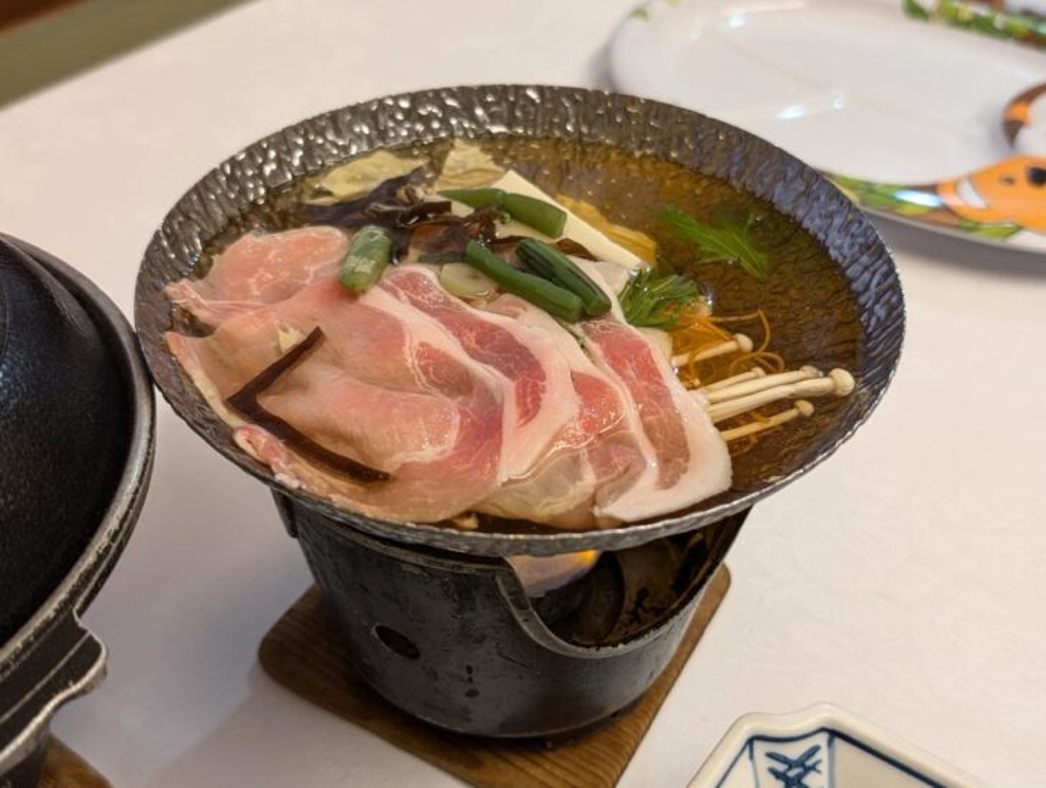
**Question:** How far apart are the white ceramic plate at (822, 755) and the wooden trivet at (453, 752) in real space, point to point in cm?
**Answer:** 10.3

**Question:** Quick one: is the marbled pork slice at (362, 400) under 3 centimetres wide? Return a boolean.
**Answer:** false

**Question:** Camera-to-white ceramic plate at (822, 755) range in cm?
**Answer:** 37.8

